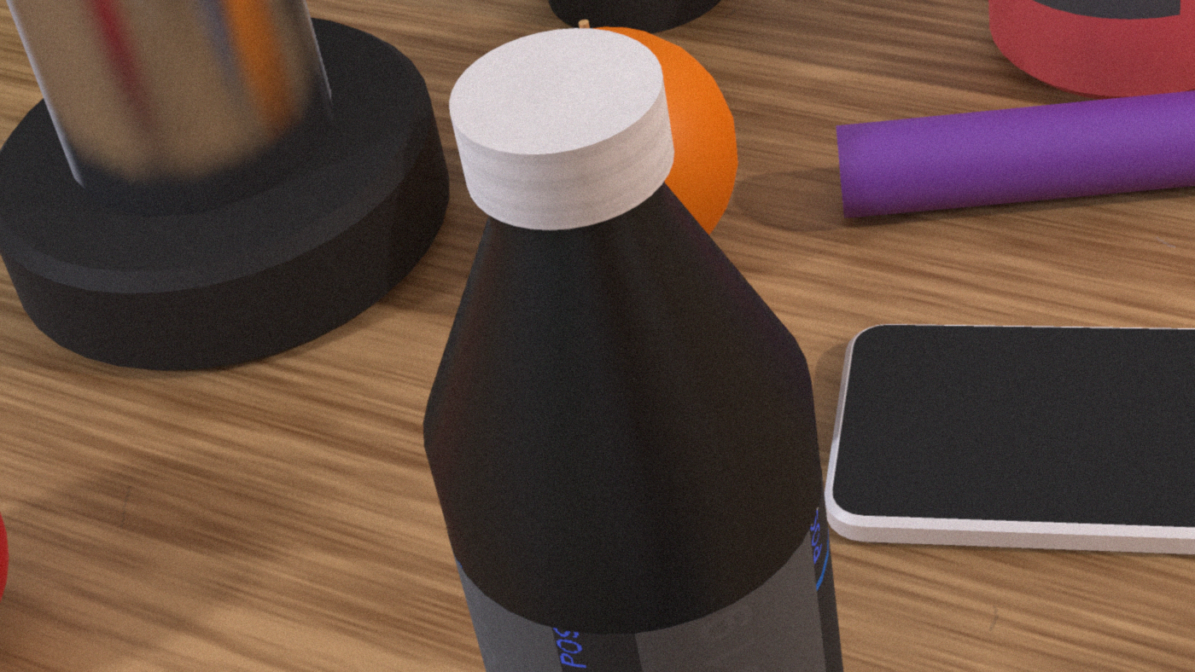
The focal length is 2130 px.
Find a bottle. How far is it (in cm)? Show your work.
Position in the image: (618, 395)
Endpoints: (434, 379), (796, 340)
Size in pixels = sqrt((796 - 434)^2 + (379 - 340)^2) = 364 px
Physical size: about 5.6 cm
Distance from the camera = focal length * physical size / size in pixels = 2130 * 5.6 / 364 = 32.8 cm
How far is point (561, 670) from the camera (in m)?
0.334
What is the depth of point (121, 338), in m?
0.563
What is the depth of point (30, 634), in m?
0.507
